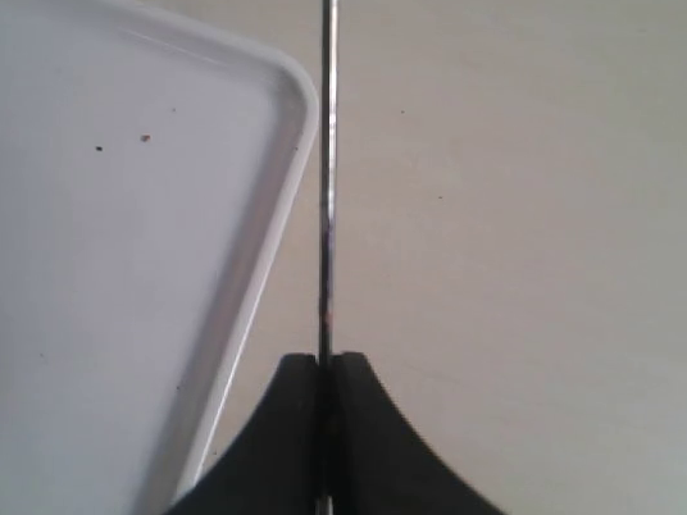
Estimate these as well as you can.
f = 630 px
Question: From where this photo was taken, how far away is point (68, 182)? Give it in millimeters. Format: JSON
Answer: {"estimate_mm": 258}

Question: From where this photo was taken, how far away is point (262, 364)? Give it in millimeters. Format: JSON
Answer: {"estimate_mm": 255}

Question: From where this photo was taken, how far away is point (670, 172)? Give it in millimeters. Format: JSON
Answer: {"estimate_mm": 301}

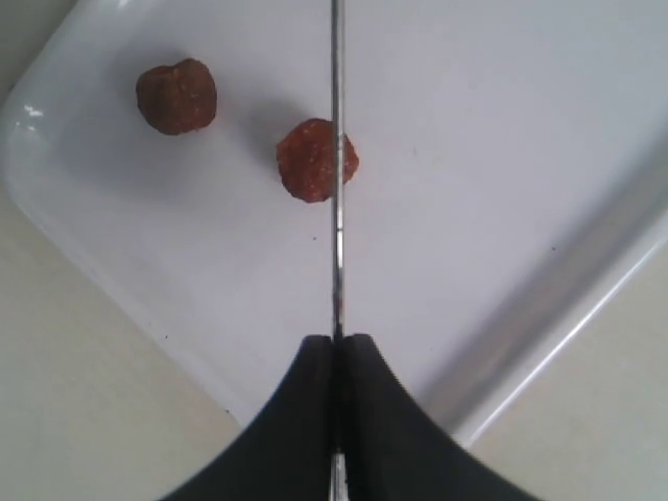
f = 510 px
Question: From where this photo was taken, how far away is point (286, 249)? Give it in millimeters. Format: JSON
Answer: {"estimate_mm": 175}

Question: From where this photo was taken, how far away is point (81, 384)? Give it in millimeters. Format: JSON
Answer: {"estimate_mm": 187}

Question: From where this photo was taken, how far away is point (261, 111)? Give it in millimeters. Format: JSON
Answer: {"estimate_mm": 176}

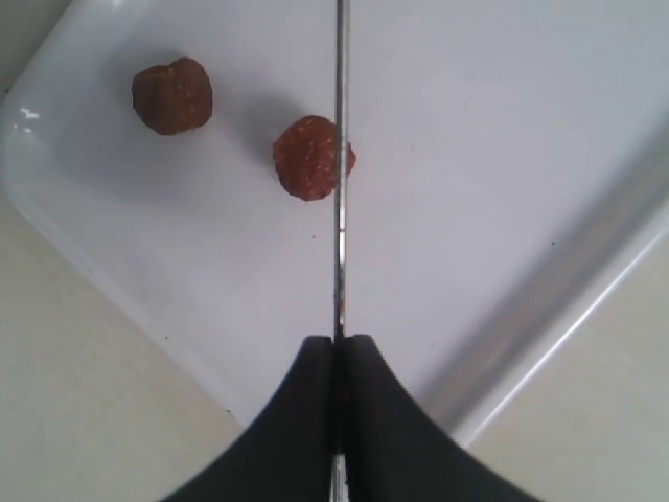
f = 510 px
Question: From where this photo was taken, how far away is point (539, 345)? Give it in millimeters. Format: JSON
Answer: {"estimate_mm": 156}

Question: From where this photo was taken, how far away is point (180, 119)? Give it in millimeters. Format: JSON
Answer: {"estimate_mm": 165}

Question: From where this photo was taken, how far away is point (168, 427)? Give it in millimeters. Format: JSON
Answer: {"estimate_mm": 183}

